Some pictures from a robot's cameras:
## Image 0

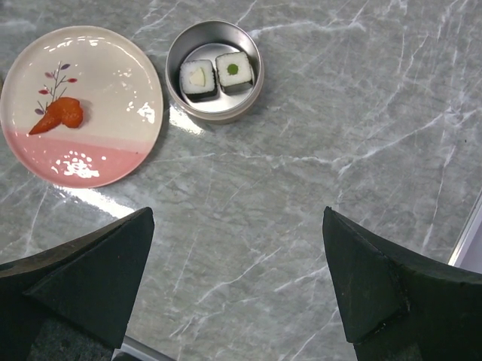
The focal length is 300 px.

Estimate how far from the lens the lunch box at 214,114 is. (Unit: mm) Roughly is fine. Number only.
345
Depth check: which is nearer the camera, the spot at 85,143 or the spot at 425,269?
spot at 425,269
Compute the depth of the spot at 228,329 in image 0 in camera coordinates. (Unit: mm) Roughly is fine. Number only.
386
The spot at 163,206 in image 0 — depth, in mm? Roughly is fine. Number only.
388
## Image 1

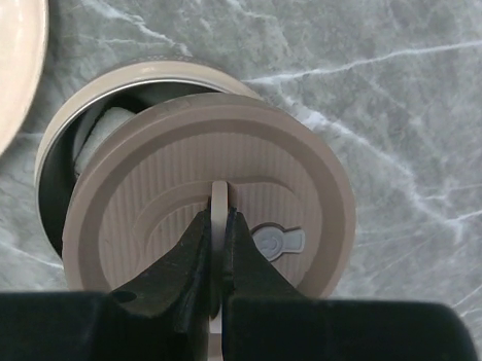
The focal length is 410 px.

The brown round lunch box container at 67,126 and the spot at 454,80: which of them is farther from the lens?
spot at 454,80
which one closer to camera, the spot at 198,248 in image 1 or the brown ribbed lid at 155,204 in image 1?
spot at 198,248 in image 1
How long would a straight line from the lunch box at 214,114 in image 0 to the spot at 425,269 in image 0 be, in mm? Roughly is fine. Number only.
300
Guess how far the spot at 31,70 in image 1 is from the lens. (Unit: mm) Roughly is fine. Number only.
179
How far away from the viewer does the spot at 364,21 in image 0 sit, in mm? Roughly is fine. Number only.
397
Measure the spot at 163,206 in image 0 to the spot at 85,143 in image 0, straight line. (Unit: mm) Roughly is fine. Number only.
130
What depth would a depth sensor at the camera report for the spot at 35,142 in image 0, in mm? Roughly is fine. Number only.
379
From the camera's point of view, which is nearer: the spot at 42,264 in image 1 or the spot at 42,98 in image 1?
spot at 42,98 in image 1
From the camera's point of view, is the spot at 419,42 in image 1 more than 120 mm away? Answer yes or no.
yes
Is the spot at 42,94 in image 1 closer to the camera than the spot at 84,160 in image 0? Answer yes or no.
yes
